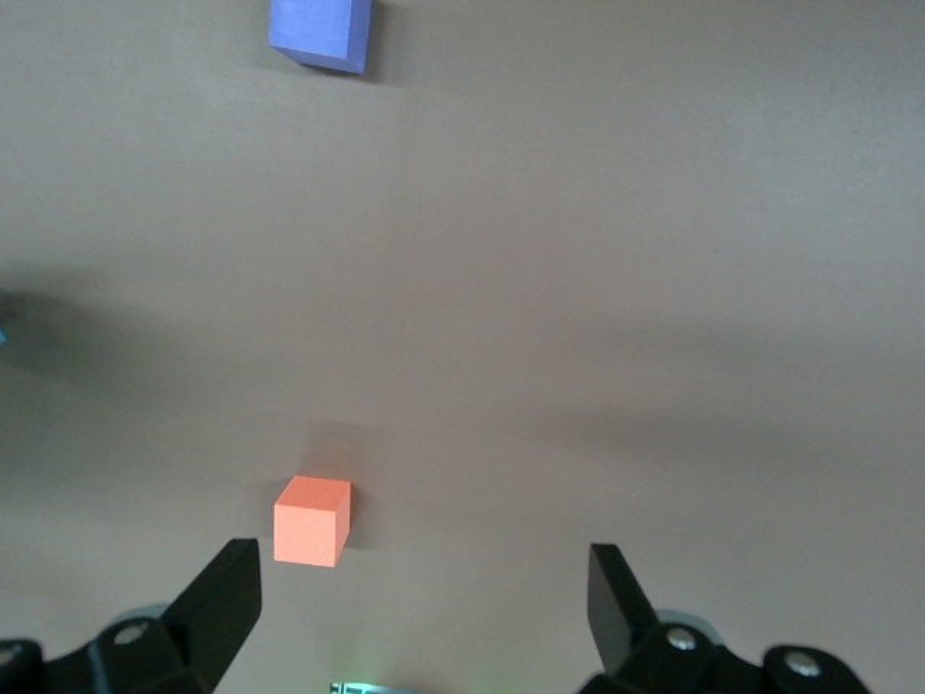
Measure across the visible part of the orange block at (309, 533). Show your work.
True size ≈ 8.5 cm
Endpoints: (306, 565), (316, 477)
Size in the image = sqrt((316 - 306)^2 + (565 - 477)^2) = 89 px
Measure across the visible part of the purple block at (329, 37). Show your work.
True size ≈ 7.9 cm
Endpoints: (268, 37), (369, 37)
Size in the image = 369 - 268 = 101 px
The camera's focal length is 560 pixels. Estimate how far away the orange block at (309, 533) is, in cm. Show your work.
Distance from the camera = focal length * true size / size in the image = 560 * 8.5 / 89 = 53.5 cm
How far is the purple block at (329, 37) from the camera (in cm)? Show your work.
Distance from the camera = focal length * true size / size in the image = 560 * 7.9 / 101 = 43.8 cm
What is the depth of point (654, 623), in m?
0.114
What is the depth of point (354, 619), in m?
0.634
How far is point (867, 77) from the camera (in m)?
0.458
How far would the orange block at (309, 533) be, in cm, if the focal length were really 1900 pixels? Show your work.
Distance from the camera = focal length * true size / size in the image = 1900 * 8.5 / 89 = 181.5 cm
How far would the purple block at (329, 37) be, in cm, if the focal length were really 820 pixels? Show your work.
Distance from the camera = focal length * true size / size in the image = 820 * 7.9 / 101 = 64.1 cm
